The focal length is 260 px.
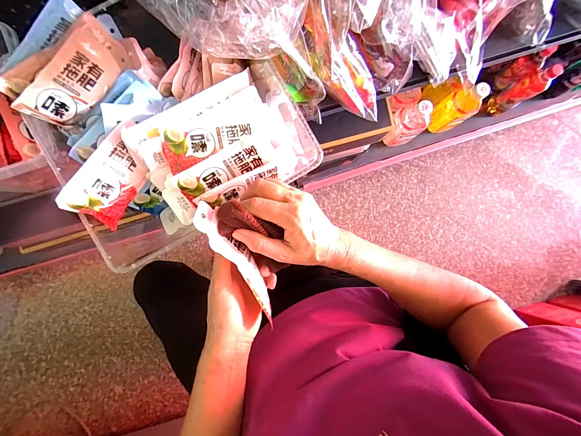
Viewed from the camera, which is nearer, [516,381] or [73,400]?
[516,381]

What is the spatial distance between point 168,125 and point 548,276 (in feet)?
4.405

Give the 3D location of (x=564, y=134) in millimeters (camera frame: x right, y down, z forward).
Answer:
(1103, -336, 1039)

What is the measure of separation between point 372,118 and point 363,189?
1.884ft

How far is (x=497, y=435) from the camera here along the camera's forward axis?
0.163 m

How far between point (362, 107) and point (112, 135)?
0.372 m

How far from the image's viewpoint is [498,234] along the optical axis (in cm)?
98.7

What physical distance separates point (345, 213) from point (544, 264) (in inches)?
30.36

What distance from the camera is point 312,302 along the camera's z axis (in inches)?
13.98

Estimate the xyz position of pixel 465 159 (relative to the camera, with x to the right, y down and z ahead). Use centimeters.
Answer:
(69.1, -23.3, 102.3)

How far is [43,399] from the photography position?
36.91 inches

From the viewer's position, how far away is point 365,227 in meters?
1.003

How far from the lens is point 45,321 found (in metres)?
0.946

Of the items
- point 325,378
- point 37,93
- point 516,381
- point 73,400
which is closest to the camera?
point 516,381

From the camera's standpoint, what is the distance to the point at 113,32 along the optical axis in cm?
34.2

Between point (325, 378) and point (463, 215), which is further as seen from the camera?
point (463, 215)

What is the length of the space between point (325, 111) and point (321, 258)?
304 millimetres

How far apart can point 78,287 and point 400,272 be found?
44.18 inches

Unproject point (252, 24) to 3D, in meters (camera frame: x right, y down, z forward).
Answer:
(-0.040, -0.203, 0.271)

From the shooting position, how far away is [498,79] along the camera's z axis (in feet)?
2.819

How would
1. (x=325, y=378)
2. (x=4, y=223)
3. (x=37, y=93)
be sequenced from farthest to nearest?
1. (x=4, y=223)
2. (x=37, y=93)
3. (x=325, y=378)

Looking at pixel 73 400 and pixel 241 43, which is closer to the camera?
pixel 241 43

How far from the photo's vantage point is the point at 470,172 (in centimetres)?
101.2
